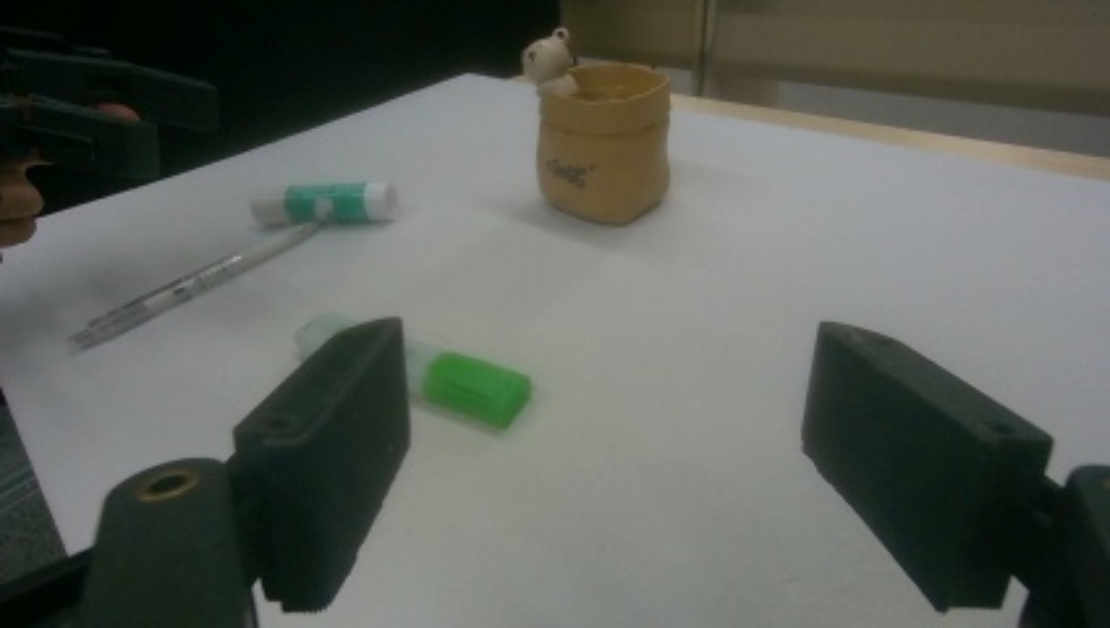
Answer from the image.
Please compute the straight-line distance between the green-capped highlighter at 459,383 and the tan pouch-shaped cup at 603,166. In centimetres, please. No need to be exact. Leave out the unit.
16

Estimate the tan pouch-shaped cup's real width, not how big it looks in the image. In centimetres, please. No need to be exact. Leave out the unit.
8

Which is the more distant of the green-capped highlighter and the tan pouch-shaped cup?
tan pouch-shaped cup

